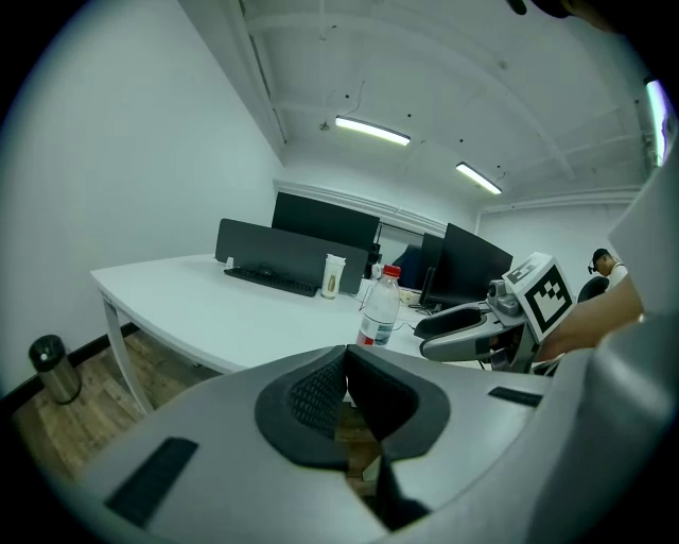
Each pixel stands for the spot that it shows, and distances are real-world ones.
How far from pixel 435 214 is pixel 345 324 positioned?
3903 millimetres

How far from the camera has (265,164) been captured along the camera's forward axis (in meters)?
2.312

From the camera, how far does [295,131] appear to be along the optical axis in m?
2.700

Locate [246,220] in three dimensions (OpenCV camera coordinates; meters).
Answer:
(-1.508, -0.780, 2.246)

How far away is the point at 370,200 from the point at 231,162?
2.530 meters

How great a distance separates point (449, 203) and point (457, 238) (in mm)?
3713

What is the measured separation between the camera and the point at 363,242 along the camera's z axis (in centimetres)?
92.4

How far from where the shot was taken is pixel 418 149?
2485mm

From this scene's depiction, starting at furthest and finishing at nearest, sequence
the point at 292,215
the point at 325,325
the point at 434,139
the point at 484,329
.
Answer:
1. the point at 434,139
2. the point at 292,215
3. the point at 325,325
4. the point at 484,329

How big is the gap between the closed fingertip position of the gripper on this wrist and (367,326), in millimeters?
193

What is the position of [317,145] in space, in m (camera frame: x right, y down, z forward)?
(-0.546, -2.746, 2.981)

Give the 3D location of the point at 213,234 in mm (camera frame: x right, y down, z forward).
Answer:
(-1522, -423, 1576)

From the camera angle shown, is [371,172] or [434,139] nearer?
[434,139]

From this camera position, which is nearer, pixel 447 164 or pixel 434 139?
pixel 434 139

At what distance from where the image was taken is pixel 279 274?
77.7 cm

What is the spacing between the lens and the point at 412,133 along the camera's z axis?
2.225m

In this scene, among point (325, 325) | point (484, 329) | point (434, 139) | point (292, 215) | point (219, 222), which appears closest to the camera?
point (484, 329)

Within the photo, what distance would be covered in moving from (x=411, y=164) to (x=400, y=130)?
0.967m

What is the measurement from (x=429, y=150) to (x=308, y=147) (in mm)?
2524

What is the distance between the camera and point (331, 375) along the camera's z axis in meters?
0.076

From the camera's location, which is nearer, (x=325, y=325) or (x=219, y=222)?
(x=325, y=325)

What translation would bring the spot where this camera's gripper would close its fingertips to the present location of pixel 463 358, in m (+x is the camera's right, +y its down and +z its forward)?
(0.123, 0.043, 0.027)

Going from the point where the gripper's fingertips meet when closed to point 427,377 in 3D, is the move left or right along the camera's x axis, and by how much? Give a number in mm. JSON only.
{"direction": "right", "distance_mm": 27}

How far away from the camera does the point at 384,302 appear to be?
0.282m

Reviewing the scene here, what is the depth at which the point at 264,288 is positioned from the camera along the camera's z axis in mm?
633

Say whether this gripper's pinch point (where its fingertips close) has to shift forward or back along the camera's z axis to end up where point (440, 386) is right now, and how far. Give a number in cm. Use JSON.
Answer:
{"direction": "back", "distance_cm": 6.2}

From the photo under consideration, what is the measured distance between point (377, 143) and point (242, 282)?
11.655 feet
